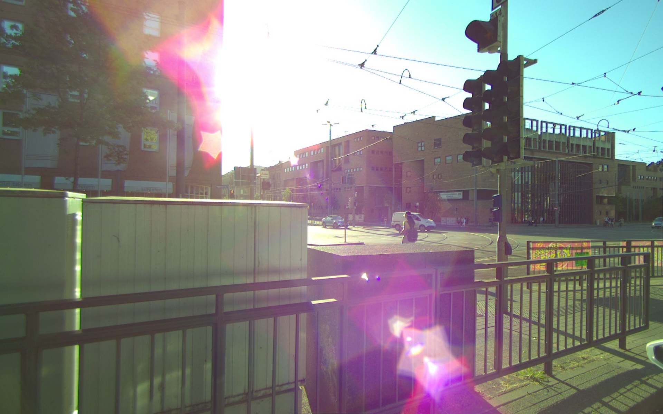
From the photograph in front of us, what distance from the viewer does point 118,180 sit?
2417 cm

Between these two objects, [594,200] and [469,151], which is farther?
[594,200]

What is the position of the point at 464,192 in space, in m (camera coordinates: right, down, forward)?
(27.78, -3.46, 72.28)

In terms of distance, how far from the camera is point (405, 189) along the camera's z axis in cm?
7477

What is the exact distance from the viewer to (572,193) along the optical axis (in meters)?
67.4

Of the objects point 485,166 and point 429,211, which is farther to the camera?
point 429,211

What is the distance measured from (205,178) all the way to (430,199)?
4487cm

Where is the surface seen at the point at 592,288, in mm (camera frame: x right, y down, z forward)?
(5203, 1544, 6860)

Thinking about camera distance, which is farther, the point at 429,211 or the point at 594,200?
the point at 594,200

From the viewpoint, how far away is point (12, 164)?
21490 millimetres

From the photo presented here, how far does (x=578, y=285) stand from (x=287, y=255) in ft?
28.4

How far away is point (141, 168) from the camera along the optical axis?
82.0 ft

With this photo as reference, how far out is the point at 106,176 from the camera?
2384 cm

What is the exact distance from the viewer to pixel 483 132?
4.95 metres

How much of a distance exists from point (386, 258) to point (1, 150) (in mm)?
25062

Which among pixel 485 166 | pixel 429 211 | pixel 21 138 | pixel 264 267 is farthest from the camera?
pixel 429 211

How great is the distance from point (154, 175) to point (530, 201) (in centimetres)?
6431

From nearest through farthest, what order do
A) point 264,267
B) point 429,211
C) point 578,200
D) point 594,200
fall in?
point 264,267
point 429,211
point 578,200
point 594,200

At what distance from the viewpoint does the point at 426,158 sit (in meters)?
70.3

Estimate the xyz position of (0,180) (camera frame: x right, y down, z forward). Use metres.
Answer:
(-20.52, -1.71, 20.93)

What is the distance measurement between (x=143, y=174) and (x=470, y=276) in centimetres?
2429

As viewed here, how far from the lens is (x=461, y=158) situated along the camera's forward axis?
17.7ft

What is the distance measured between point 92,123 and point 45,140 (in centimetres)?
1128
